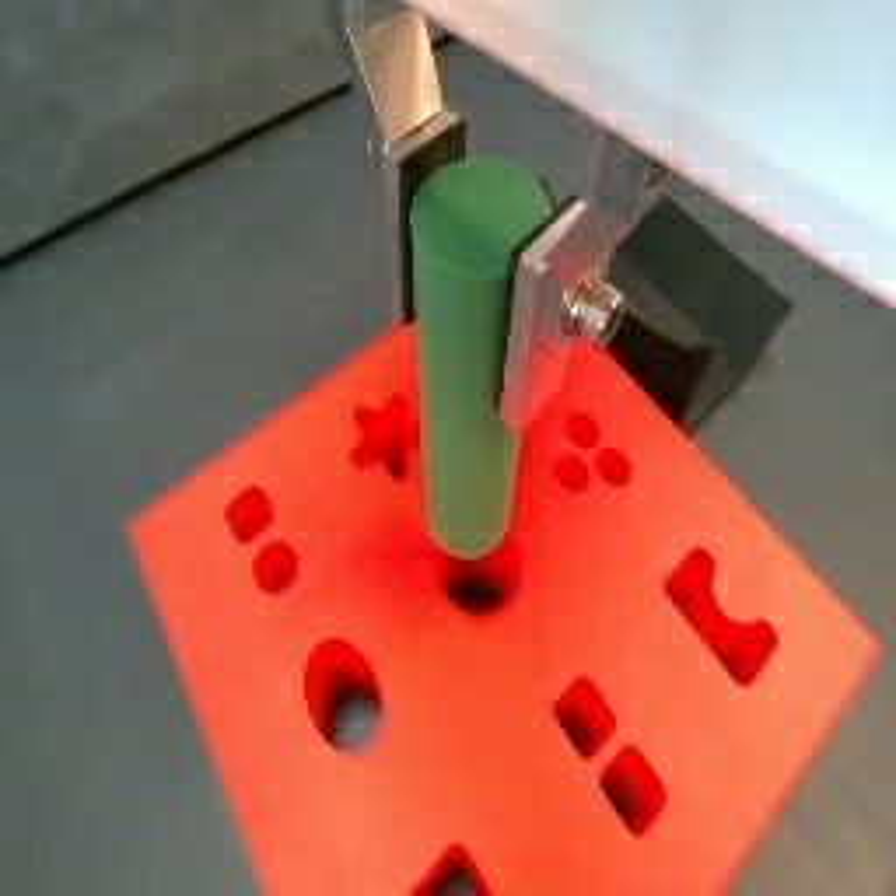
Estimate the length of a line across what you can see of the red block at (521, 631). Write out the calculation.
Actual size ≈ 22.6 cm
Edge pixels: (245, 843), (723, 478)
Size in pixels = √((723 - 245)² + (843 - 478)²) = 601 px
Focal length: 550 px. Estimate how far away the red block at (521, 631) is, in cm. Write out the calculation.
Distance from the camera = focal length · actual size / size in pixels = 550 · 22.6 / 601 = 20.7 cm
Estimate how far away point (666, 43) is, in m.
0.067
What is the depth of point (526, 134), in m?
0.448
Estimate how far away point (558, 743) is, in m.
0.202
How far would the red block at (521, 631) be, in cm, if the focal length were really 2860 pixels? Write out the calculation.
Distance from the camera = focal length · actual size / size in pixels = 2860 · 22.6 / 601 = 107.5 cm
